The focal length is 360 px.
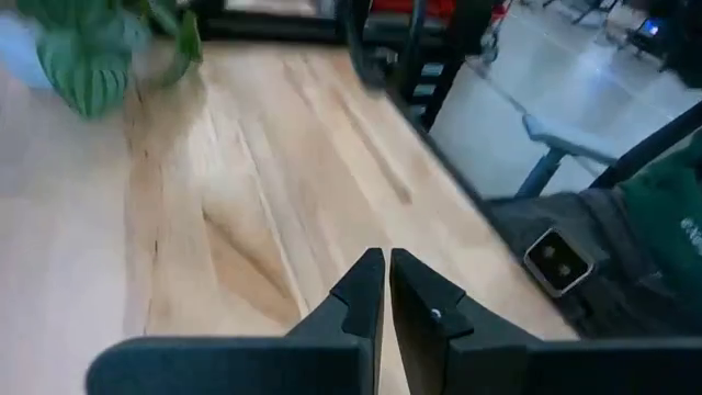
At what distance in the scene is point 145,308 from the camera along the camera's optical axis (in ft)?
0.698

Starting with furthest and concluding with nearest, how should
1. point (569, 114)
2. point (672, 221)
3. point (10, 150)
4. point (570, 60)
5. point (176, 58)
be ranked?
point (570, 60) > point (569, 114) > point (672, 221) > point (176, 58) > point (10, 150)

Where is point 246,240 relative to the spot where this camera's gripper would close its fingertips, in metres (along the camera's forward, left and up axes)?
(0.153, 0.090, -0.010)

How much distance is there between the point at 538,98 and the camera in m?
2.465

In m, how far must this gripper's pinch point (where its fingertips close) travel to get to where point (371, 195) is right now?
0.221

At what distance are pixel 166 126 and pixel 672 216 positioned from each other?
2.379ft

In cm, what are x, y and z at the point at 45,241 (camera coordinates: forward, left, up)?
(22.6, 19.9, -2.6)

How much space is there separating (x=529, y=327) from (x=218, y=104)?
35.2 cm

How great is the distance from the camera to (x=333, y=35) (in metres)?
0.524

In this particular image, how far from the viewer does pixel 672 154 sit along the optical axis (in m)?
0.639

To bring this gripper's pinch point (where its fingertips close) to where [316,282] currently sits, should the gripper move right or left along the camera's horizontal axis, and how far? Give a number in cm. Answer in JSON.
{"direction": "left", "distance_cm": 3.7}

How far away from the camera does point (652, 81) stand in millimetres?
3310

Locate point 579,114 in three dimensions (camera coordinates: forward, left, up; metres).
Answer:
(2.434, -1.559, 0.597)

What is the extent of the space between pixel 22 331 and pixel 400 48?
0.567 meters

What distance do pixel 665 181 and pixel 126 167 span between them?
787mm

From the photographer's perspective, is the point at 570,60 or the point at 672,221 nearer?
the point at 672,221

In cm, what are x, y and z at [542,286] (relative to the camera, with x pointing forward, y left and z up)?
(29.6, -15.8, -7.2)

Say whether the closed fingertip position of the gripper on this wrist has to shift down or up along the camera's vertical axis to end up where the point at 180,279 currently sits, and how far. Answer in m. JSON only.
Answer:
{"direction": "down", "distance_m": 0.032}

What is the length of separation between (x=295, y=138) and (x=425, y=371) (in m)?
0.314

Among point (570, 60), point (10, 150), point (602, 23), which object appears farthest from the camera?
point (602, 23)

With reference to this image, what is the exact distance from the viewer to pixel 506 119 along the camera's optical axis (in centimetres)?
213.4

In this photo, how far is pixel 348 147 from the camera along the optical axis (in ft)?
1.218

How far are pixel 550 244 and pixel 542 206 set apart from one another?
0.436m

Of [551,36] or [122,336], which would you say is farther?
[551,36]

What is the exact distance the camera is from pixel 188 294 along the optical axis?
226 mm

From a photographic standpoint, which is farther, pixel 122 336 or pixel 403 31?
pixel 403 31

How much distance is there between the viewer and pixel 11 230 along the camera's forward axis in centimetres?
22.6
